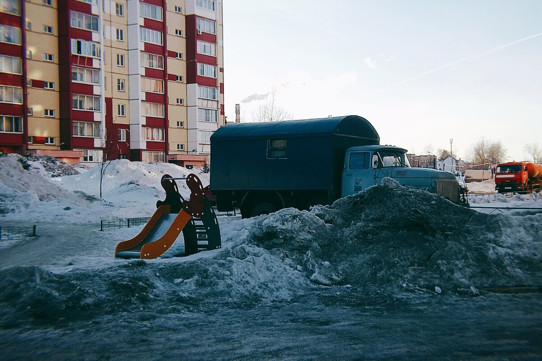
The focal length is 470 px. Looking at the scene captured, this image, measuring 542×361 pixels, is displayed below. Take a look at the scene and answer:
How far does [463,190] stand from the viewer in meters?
14.9

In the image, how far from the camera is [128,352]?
194 inches

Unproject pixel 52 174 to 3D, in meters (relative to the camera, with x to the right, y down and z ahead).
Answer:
(-17.28, -0.46, 37.28)

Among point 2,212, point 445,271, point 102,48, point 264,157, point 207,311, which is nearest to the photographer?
point 207,311

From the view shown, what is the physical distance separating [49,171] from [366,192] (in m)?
34.0

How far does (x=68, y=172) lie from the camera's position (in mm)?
39375

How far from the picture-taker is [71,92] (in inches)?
1791

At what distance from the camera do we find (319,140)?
14.6m

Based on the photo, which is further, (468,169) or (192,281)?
(468,169)

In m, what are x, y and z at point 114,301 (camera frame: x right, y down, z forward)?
(-2.23, 1.73, 6.73)

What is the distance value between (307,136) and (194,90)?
4187 centimetres

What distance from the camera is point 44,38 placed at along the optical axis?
44.8 metres

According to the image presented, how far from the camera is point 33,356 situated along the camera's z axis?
482cm

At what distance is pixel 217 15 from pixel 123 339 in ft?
186

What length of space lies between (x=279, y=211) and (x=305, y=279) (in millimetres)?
2423

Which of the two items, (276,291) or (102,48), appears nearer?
(276,291)

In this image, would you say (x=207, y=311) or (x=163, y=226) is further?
(x=163, y=226)

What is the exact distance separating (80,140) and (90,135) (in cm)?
121

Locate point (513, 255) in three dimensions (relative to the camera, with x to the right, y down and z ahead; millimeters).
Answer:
(4560, 1406, 8852)

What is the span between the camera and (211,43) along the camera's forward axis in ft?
184

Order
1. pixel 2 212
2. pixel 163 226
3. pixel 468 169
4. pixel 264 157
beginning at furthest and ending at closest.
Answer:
1. pixel 468 169
2. pixel 2 212
3. pixel 264 157
4. pixel 163 226

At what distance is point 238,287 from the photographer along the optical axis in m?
7.52

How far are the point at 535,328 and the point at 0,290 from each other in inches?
278
